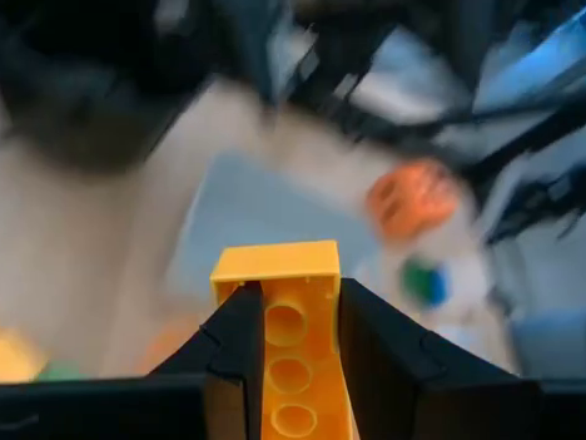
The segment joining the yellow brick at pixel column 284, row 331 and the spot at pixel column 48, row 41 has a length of 37.9 cm.
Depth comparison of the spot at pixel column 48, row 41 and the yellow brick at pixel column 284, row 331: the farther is the spot at pixel column 48, row 41.
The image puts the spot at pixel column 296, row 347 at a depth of 10.5 cm.
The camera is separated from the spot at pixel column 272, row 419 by 11.1 cm.
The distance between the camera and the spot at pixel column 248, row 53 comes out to 14.9 cm.
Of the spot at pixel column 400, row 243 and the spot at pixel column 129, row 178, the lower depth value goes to the spot at pixel column 129, row 178.
